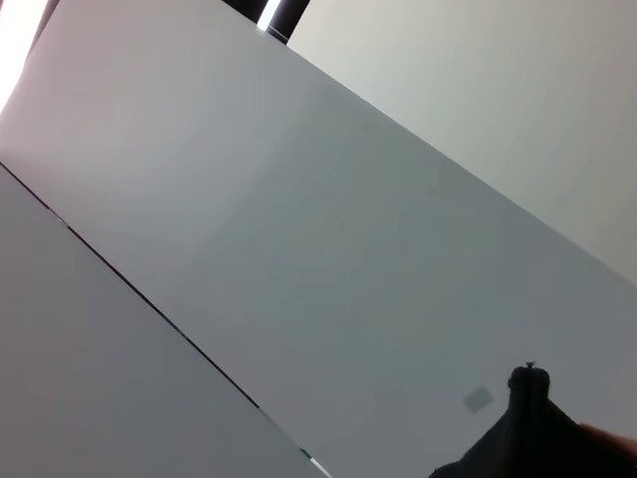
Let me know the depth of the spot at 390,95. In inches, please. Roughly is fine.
72 in
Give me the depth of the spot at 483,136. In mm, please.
1729 mm
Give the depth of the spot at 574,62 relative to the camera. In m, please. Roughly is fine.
1.65 m
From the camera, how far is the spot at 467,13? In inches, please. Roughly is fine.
69 in
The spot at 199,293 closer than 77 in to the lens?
Yes
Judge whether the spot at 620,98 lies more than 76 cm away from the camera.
Yes
